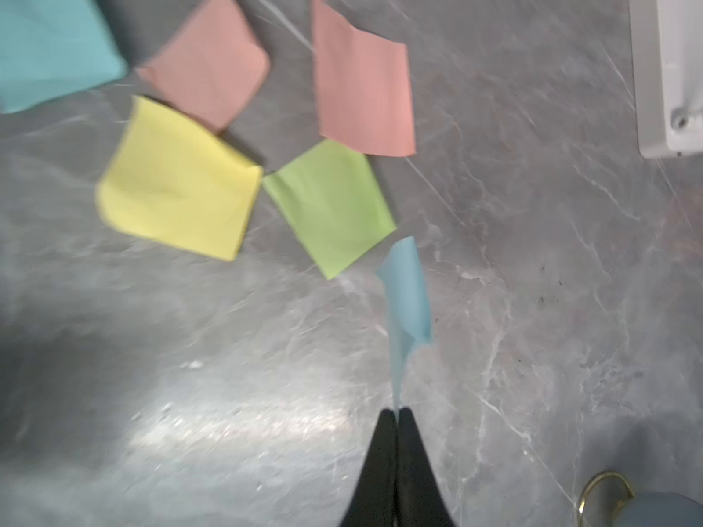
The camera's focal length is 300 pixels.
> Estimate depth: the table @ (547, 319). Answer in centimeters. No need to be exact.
The table @ (547, 319) sits about 23 centimeters away.
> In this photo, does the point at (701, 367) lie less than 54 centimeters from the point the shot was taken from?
yes
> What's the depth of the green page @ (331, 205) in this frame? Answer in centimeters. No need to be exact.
The depth is 20 centimeters.
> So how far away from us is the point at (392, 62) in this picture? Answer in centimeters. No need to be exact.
Maybe 21 centimeters.
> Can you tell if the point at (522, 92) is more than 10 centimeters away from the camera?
yes
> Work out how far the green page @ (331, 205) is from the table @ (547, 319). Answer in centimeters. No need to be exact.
Best guess: 19 centimeters.
